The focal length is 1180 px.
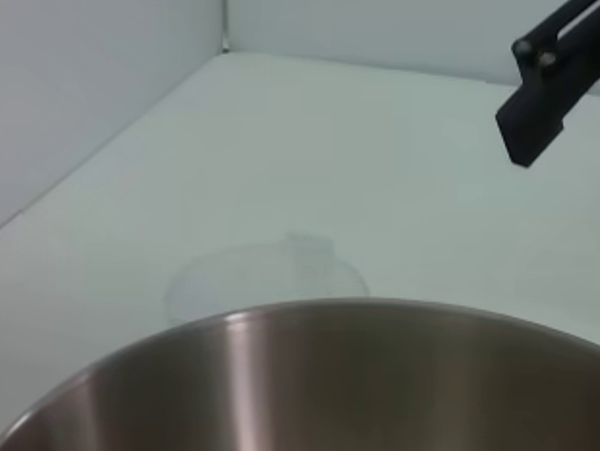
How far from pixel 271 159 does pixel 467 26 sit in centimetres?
17.8

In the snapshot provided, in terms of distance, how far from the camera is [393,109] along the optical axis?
0.740m

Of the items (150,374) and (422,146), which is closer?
(150,374)

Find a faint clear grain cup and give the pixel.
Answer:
(270,275)

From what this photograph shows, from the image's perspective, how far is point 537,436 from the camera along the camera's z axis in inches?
14.93

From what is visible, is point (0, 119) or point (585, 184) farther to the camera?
point (585, 184)

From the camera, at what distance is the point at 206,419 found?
381mm

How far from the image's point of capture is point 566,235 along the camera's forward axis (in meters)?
0.601

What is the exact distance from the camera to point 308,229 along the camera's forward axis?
607mm

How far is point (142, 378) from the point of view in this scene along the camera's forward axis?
0.365 m

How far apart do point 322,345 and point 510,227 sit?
24.3 centimetres

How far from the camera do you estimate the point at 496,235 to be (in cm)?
60.1

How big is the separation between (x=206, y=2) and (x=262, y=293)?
0.996 feet

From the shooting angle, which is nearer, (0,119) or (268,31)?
(0,119)

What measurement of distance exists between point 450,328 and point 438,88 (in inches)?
15.81

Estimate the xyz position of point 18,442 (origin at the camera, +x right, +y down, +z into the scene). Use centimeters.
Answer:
(-7.8, 6.0, 32.7)

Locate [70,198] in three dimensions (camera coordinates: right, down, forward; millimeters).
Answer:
(-124, -15, 634)

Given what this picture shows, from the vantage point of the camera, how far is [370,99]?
2.469ft
